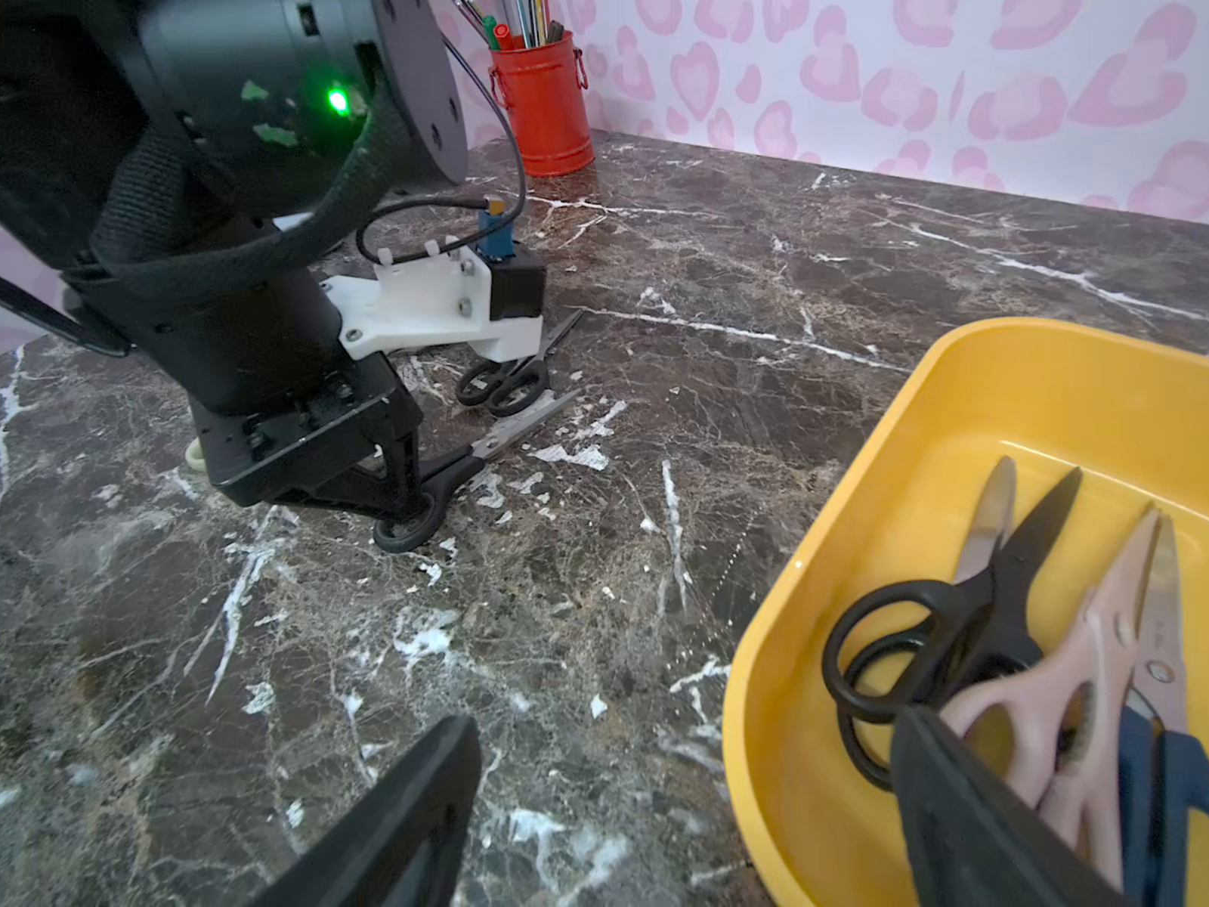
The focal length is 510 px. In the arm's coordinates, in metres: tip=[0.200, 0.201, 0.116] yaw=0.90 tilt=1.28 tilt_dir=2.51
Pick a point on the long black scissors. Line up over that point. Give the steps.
Long black scissors: pixel (971, 644)
Where the gripper would land: (709, 866)
Error right in the picture ≈ 0.097 m
Error up in the picture ≈ 0.055 m
Picture right, in the arm's axes = (cos(yaw), sin(yaw)) = (cos(0.90), sin(0.90)) = (0.622, 0.783)
Picture up, in the arm's axes = (-sin(yaw), cos(yaw)) = (-0.783, 0.622)
Move = error right × picture right + error up × picture up = 0.097 × (0.622, 0.783) + 0.055 × (-0.783, 0.622) = (0.017, 0.110) m
Goal = tip + move = (0.200, 0.201) + (0.017, 0.110) = (0.217, 0.311) m
Distance to move = √(0.017² + 0.110²) = 0.111 m
Lined up before moving (within 0.02 m)? 0.111 ≥ 0.02, so no
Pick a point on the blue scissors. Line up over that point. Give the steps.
Blue scissors: pixel (1173, 782)
Where the gripper would land: (709, 866)
Error right in the picture ≈ 0.145 m
Error up in the picture ≈ 0.017 m
Picture right, in the arm's axes = (cos(yaw), sin(yaw)) = (cos(0.90), sin(0.90)) = (0.622, 0.783)
Picture up, in the arm's axes = (-sin(yaw), cos(yaw)) = (-0.783, 0.622)
Move = error right × picture right + error up × picture up = 0.145 × (0.622, 0.783) + 0.017 × (-0.783, 0.622) = (0.077, 0.124) m
Goal = tip + move = (0.200, 0.201) + (0.077, 0.124) = (0.277, 0.325) m
Distance to move = √(0.077² + 0.124²) = 0.146 m
Lined up before moving (within 0.02 m)? 0.146 ≥ 0.02, so no
